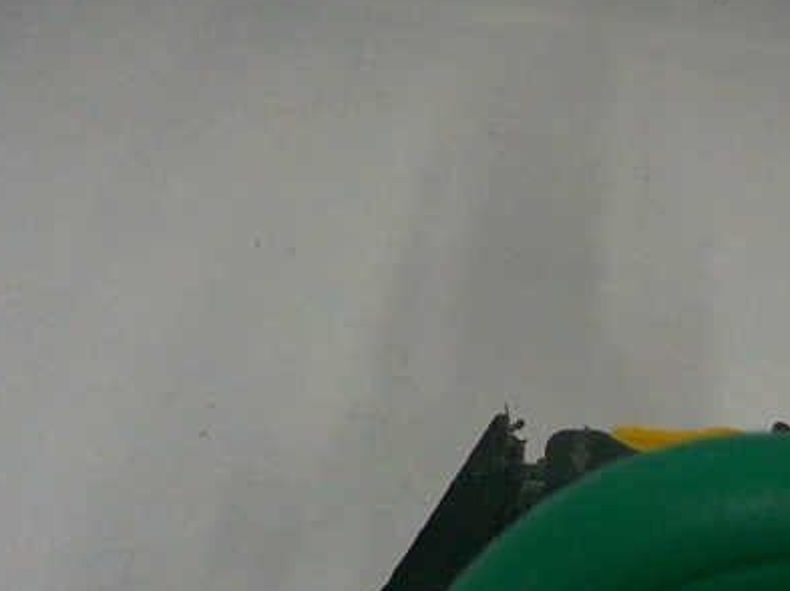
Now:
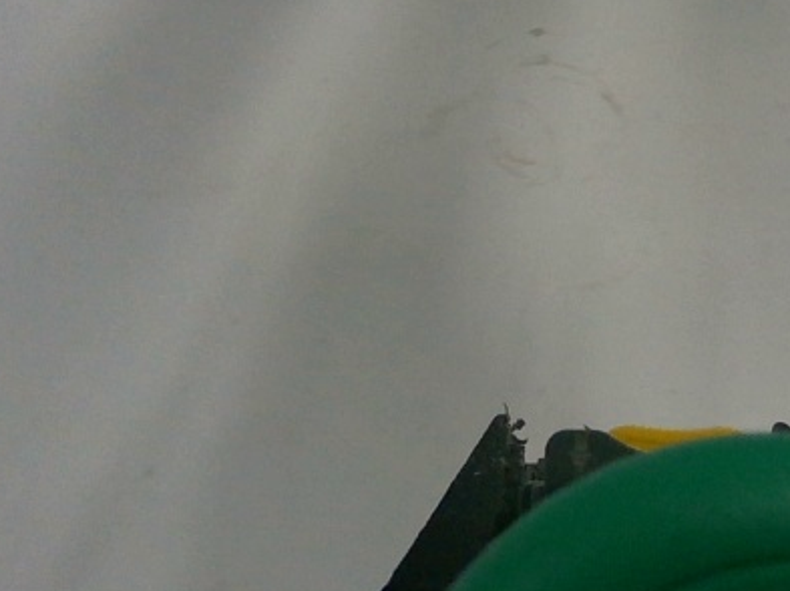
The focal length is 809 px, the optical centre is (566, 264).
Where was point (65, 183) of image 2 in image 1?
out of view
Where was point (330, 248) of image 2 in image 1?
out of view
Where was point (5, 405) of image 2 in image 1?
out of view
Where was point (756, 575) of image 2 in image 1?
on the gripper
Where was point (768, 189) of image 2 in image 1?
[89, 206]
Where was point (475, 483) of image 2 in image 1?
on the gripper
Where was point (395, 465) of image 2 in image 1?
out of view
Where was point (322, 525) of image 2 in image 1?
out of view
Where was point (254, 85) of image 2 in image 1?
out of view
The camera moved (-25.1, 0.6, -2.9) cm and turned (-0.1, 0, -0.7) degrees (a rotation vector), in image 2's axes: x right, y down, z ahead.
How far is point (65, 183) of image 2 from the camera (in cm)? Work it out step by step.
Match in image 1: out of view, so can't triangulate
Estimated depth ≈ 29.7 cm
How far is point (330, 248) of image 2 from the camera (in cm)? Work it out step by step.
Match in image 1: out of view, so can't triangulate
Estimated depth ≈ 28.6 cm
